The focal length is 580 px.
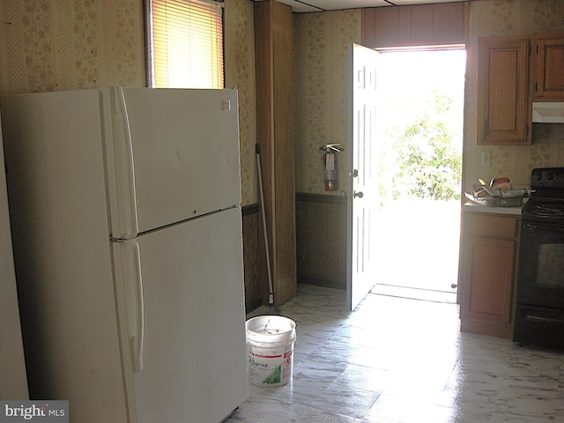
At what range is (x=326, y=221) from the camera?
501cm

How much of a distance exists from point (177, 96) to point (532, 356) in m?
2.74

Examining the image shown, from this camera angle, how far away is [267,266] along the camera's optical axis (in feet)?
14.9

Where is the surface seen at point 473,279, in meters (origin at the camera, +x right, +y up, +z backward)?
(1.31, -0.47, -3.94)

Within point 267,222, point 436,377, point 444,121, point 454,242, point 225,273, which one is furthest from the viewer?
point 444,121

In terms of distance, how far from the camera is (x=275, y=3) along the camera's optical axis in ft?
14.2

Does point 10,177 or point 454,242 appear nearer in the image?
point 10,177

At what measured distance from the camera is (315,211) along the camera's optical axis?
5.05 meters

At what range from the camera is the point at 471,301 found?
397cm

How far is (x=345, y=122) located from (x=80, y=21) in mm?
2506

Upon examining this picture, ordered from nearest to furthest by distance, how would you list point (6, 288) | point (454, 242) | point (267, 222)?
point (6, 288), point (267, 222), point (454, 242)

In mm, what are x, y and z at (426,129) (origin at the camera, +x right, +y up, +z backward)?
(2084, 1185, -8320)

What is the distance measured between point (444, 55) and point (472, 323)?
493 cm

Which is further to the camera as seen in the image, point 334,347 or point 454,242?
point 454,242

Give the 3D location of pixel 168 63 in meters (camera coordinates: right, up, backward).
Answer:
(-0.68, 0.88, -3.46)

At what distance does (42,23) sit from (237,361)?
1.84 meters

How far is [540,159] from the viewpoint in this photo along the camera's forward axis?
4199 millimetres

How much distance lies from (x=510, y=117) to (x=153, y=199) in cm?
274

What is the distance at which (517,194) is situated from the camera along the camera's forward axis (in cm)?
392

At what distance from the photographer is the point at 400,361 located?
141 inches

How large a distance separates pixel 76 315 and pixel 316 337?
204 centimetres

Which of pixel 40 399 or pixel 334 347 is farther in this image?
pixel 334 347

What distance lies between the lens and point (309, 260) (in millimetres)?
5168
